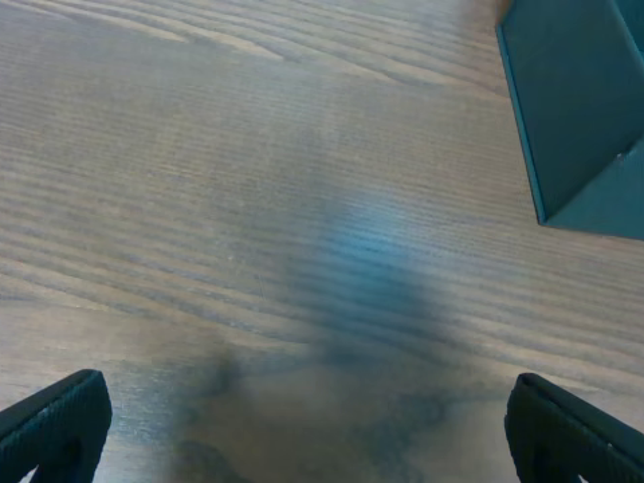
How far do you have to raise or lower the gripper, in its own frame, to point straight at the box at (619,65) in inches? Round it. Reply in plain English.
Moving 2 in up aligns it.

Measure the sideways offset of the box at (619,65) from the jaws. Give it in inches. Round it. Reply in plain English.
Best guess: 6 in right.

How far past the fingertips, in the pointing direction, is the box at (619,65) in inches? Round it. Reply in plain English.
5 in forward.

